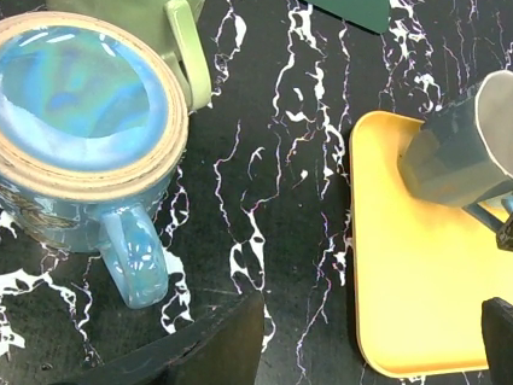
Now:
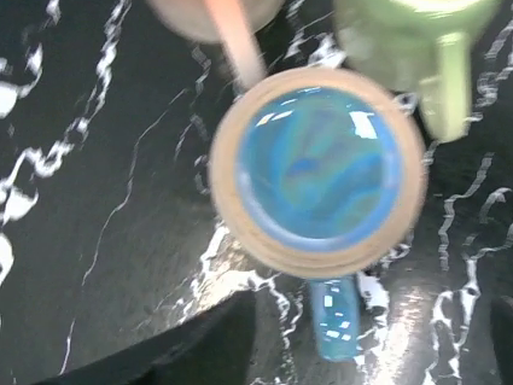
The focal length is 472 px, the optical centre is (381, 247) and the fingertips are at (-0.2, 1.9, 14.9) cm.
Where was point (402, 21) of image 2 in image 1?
out of view
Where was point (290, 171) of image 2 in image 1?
[50, 104]
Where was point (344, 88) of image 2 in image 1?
[84, 27]
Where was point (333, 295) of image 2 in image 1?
[128, 222]
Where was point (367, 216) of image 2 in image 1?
[143, 136]
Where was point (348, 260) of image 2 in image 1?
[134, 175]
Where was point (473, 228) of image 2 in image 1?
[243, 185]
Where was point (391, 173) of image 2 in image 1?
[156, 98]
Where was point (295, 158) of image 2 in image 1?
[53, 93]
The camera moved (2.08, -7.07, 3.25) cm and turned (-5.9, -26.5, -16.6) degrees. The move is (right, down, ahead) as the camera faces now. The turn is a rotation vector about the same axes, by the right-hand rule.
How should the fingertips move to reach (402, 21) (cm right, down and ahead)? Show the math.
Match in image 1: out of view, so can't triangulate
Depth by eye ≈ 21.8 cm
Right of the camera = (x − centre x) × depth / focal length = (402 − 381) × 21.8 / 472 = 1.0 cm
Down from the camera = (y − centre y) × depth / focal length = (21 − 247) × 21.8 / 472 = -10.4 cm
Offset = (right, down, depth) − fingertips = (1.0, -10.4, 21.8) − (-0.2, 1.9, 14.9) = (1.2, -12.3, 6.9) cm
Would the fingertips close on that exact spot? no
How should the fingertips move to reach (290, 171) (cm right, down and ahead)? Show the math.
Match in image 1: (50, 104)
Lens distortion: small
Without the rotation = (50, 104) rotated by (5.9, 26.5, 16.6) degrees = (352, 27)
Disparity in y = 27 − 171 = -144 px
Pixels from centre = 27 − 247 = -220 px
Depth = (focal length × move down − pixels from centre × move ahead) / disparity = (472 × (-7.07) − (-220) × 3.25) / (-144) = (-3337.04 − (-715)) / (-144) = -2622.04 / (-144) = 18.2 cm
Right of the camera = (x − centre x) × depth / focal length = (290 − 381) × 18.2 / 472 = -3.5 cm
Down from the camera = (y − centre y) × depth / focal length = (171 − 247) × 18.2 / 472 = -2.9 cm
Offset = (right, down, depth) − fingertips = (-3.5, -2.9, 18.2) − (-0.2, 1.9, 14.9) = (-3.3, -4.8, 3.3) cm
Would the fingertips close on that exact spot? no
